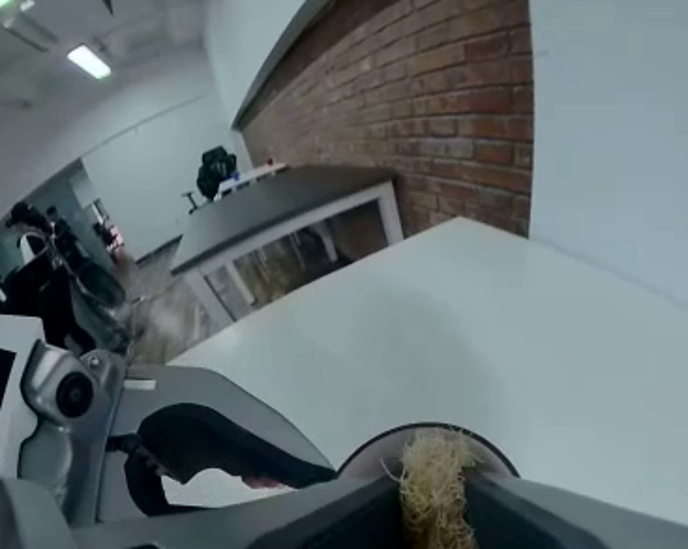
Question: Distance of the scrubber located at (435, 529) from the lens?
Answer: 7.2 centimetres.

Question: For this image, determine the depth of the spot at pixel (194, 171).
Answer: 436.9 centimetres.

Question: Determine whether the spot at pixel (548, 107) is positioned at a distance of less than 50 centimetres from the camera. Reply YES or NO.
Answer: YES.

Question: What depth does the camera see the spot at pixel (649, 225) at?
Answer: 18.9 centimetres.

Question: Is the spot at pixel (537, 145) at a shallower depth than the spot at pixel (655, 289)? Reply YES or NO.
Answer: NO.

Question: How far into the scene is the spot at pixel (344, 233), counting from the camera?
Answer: 177.0 centimetres.

